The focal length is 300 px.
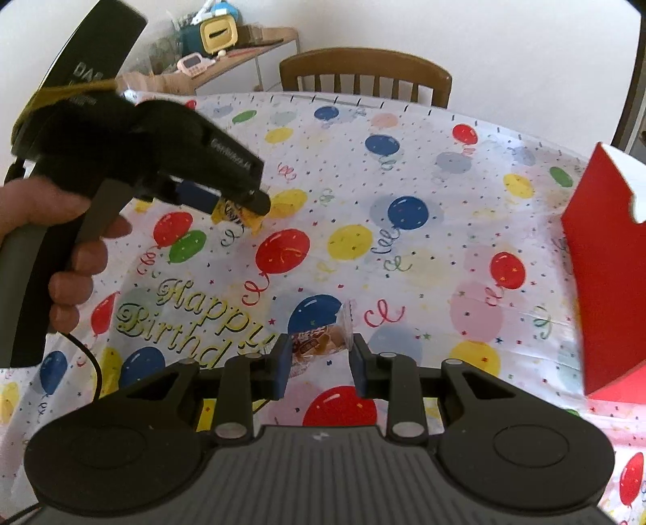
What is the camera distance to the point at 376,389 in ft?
0.302

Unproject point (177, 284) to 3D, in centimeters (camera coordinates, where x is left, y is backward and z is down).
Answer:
(12.4, -24.3, 1.3)

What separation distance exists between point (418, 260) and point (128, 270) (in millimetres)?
271

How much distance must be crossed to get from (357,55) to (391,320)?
708 millimetres

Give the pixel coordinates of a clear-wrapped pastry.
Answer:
(323, 337)

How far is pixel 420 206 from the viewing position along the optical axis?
0.910 feet

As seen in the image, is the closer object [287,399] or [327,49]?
[287,399]

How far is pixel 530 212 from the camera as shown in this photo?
10.35 inches

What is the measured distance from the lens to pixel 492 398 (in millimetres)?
68

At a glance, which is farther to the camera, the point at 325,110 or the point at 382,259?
the point at 325,110

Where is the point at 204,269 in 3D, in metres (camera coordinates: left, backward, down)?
(0.101, -0.250, 0.000)

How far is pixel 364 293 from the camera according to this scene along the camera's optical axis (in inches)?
8.77

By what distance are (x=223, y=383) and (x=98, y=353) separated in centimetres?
21.3

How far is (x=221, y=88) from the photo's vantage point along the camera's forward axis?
648 millimetres

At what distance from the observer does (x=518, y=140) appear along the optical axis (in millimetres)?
345

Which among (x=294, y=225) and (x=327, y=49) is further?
(x=327, y=49)

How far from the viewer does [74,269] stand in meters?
0.101

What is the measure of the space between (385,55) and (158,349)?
2.482 ft
